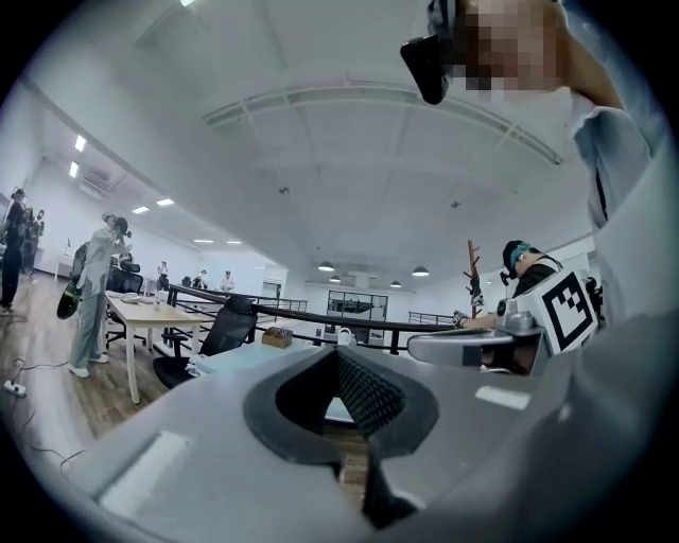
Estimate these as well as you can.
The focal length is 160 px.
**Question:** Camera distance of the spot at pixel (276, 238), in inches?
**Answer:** 169 in

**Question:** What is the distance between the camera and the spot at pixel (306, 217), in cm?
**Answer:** 443 cm

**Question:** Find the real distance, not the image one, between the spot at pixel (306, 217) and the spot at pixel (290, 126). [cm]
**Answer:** 256 cm

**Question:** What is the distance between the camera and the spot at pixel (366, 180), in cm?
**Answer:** 302 cm

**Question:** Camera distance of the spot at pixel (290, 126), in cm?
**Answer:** 201 cm

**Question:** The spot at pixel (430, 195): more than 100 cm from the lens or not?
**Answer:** yes

